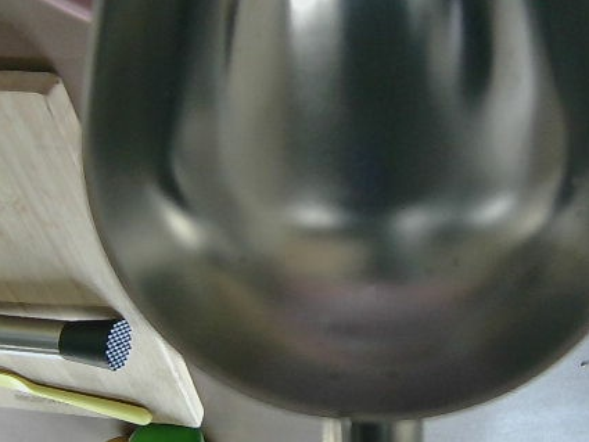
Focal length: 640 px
Estimate depth: the spot at pixel 252,359.
A) 13.8 cm B) 8.2 cm
A

Could you estimate how far the spot at pixel 340,329 is from the camera?
A) 7.2 cm B) 13.5 cm
B

Note to self: check how much farther the spot at pixel 17,135 is from the camera than the spot at pixel 115,132.
A) 8.8 cm B) 15.2 cm
B

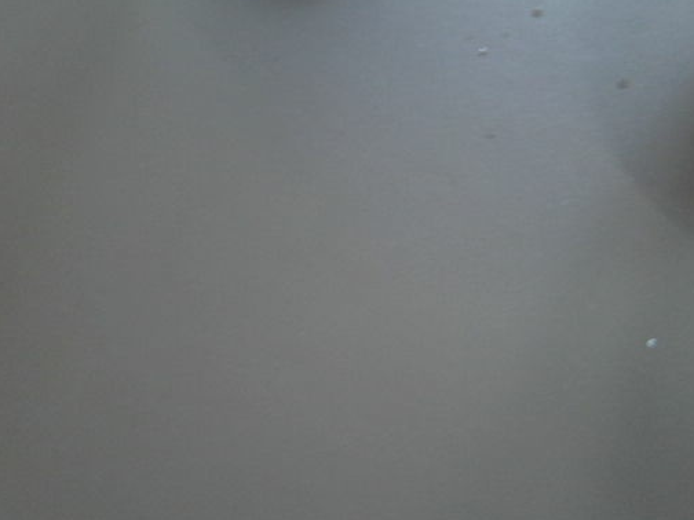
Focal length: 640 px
Estimate depth: the spot at pixel 28,248.
A) 13.0 cm B) 27.1 cm
B

Could you estimate how far the spot at pixel 358,76 is from the camera?
A) 13.5 cm B) 29.5 cm C) 141.5 cm D) 64.6 cm
B

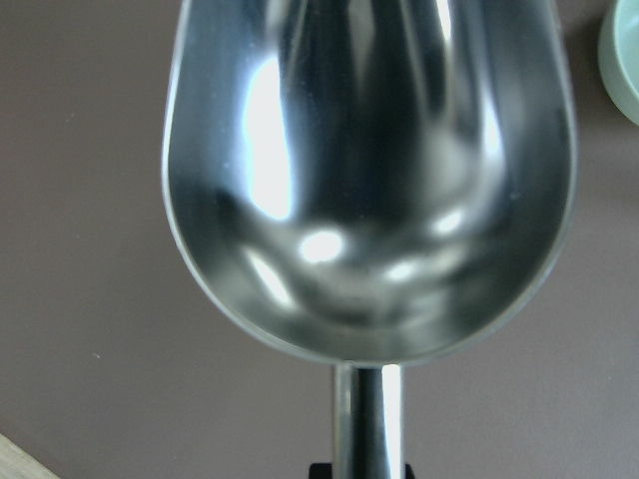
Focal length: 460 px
Estimate depth: the spot at pixel 431,454.
A) 71.2 cm B) 16.6 cm C) 34.4 cm D) 8.0 cm
C

Could you estimate how far the spot at pixel 351,33 is from the camera?
A) 13.9 cm B) 26.1 cm
A

